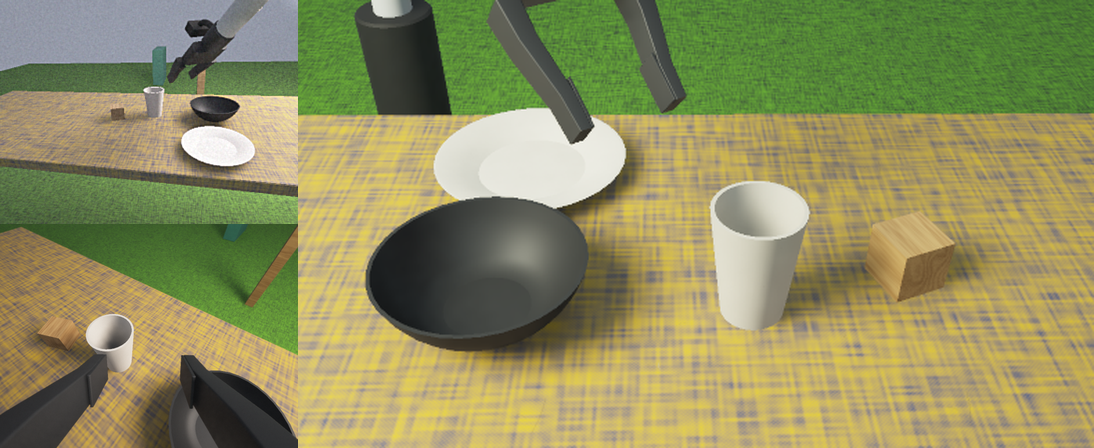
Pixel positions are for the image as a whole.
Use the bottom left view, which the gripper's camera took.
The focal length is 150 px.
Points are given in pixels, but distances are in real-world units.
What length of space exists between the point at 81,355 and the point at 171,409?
20.0 cm

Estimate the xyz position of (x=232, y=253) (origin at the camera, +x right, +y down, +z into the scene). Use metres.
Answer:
(1.032, -1.015, 1.901)

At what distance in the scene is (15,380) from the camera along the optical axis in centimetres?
27.0

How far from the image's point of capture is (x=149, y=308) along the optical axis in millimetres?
384

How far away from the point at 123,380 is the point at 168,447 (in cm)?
12.2

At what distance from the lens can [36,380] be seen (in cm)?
27.1

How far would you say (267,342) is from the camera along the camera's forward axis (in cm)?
32.8

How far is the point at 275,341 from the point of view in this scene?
1121mm

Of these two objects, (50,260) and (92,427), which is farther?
(50,260)

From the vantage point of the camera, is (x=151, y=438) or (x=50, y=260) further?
(x=50, y=260)

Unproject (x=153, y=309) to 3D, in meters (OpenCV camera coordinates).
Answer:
(0.012, -0.067, 0.383)

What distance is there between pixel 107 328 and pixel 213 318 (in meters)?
0.252

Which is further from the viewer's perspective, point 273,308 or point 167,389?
point 273,308

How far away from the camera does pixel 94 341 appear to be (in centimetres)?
23.7

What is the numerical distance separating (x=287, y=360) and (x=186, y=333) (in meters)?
0.202

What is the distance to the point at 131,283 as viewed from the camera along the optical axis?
0.446m

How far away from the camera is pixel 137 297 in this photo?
0.409 meters

